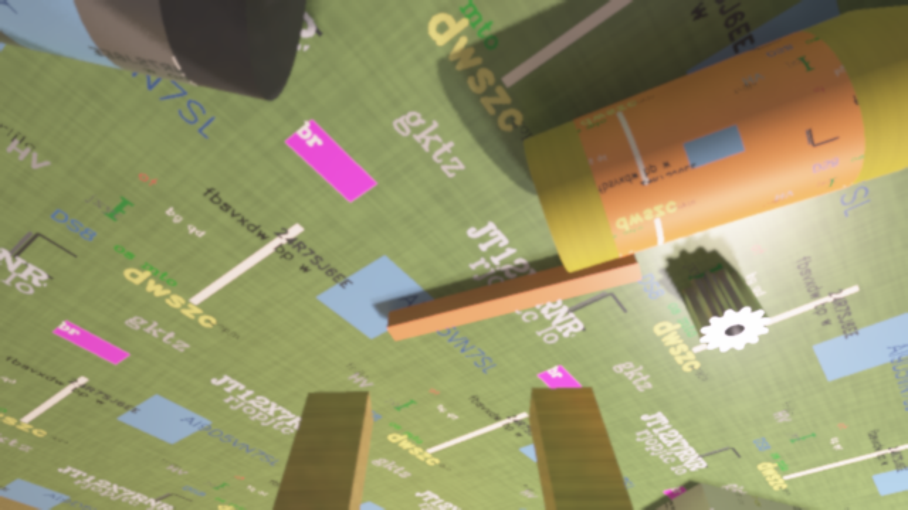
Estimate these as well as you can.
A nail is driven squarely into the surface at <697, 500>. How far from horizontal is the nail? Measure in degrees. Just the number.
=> 0
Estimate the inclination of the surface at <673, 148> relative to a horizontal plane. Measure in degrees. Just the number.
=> 45
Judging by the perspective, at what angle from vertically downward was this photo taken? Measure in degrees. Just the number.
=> 41
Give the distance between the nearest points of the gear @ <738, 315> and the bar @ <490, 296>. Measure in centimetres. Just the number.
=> 2.6
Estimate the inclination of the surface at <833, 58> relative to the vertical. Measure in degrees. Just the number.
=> 25
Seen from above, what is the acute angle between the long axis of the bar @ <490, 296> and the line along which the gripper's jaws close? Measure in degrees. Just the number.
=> 21
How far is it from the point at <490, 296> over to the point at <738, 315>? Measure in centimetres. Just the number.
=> 9.2
